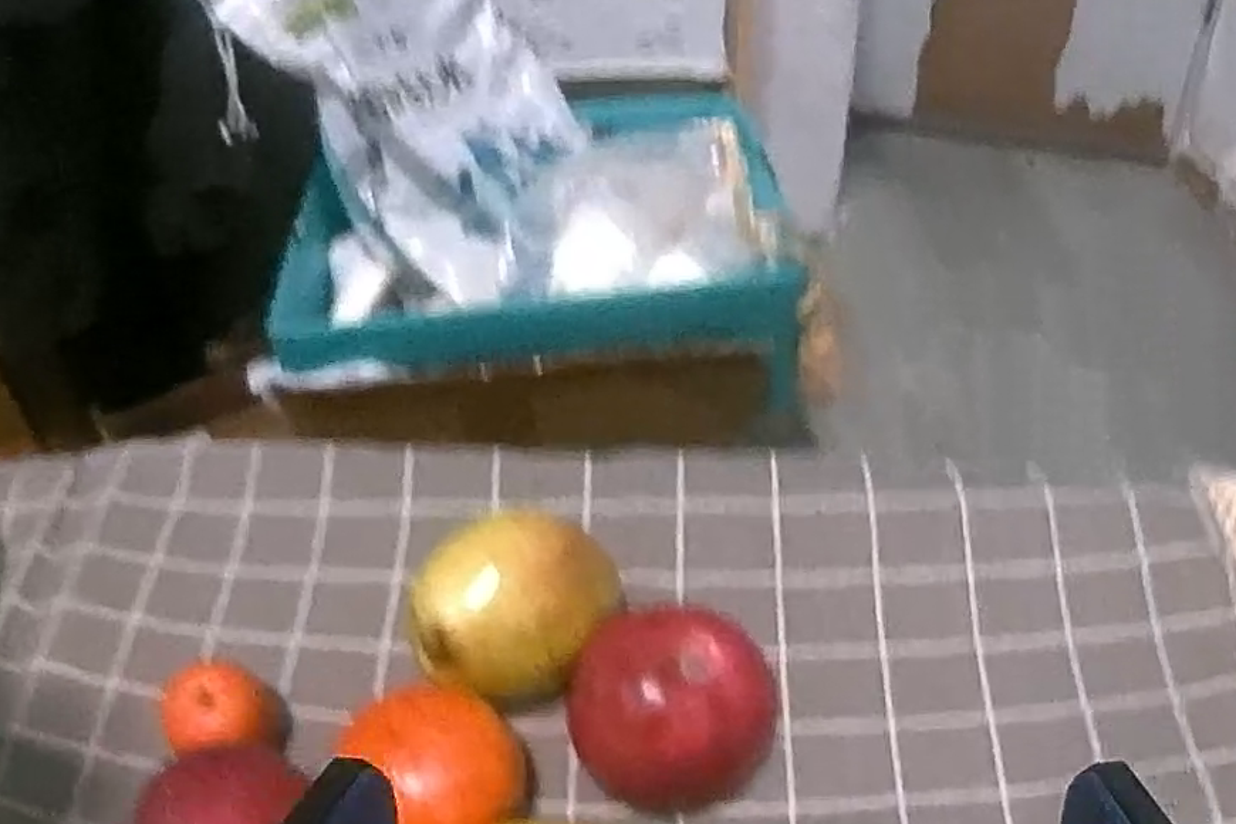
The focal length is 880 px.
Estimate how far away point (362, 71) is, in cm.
47.2
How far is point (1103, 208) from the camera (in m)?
1.421
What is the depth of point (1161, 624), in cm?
34.6
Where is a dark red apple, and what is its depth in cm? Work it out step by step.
Location: (671, 703)
Edge pixels: (567, 708), (777, 708)
Apparent size = 777 - 567 = 210 px
Physical size ~ 6.9 cm
Depth = focal length * physical size / apparent size = 880 * 6.9 / 210 = 28.9 cm
